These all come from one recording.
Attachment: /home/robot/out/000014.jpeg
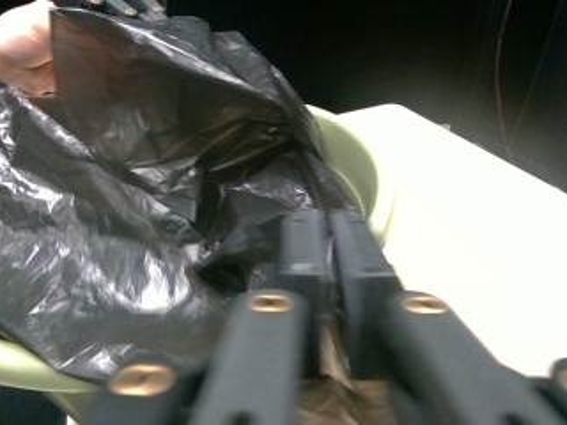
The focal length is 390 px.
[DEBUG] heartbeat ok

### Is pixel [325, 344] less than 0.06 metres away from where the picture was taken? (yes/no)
no

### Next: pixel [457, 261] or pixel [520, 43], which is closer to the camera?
pixel [457, 261]

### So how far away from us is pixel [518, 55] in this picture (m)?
1.404 metres

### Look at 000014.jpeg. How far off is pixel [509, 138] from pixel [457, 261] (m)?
1.420 metres

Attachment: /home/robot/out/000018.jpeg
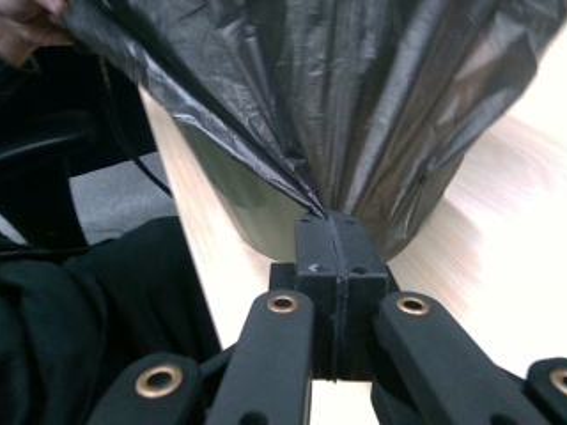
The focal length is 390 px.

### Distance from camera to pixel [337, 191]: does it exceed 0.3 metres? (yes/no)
no

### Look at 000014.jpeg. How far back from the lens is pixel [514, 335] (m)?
0.331 metres

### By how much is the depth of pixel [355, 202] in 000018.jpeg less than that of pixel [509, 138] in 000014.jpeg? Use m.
1.431 metres

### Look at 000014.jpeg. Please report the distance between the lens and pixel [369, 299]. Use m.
0.078 metres

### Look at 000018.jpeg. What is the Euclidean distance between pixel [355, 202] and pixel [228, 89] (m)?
0.061 metres

